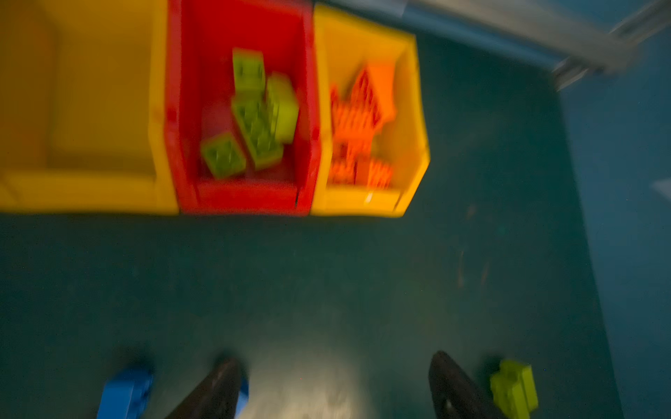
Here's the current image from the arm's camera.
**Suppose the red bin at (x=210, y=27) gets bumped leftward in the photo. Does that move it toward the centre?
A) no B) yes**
A) no

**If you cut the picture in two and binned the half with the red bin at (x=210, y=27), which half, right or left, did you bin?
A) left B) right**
A) left

